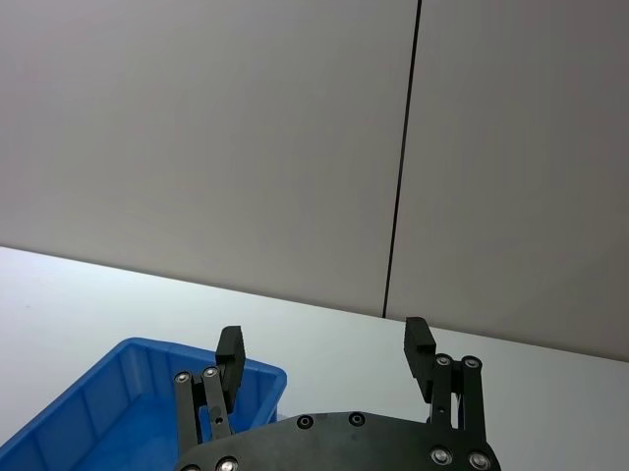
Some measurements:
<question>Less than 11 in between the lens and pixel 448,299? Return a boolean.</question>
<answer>False</answer>
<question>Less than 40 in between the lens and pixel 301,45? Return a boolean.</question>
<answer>True</answer>
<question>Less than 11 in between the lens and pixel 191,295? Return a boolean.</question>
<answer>False</answer>
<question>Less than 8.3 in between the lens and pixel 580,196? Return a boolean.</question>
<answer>False</answer>
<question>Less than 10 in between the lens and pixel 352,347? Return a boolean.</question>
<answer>False</answer>
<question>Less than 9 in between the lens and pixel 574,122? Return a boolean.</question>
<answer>False</answer>
